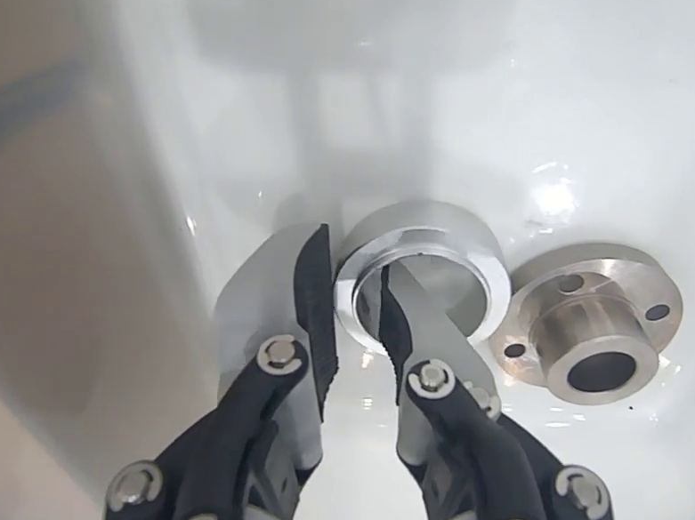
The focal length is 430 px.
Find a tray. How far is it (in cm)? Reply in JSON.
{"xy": [607, 18], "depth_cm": 8.4}
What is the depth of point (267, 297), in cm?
9.4
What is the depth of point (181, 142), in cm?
10.4
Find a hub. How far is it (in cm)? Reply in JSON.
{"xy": [592, 337], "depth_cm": 11.0}
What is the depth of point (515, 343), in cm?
13.1
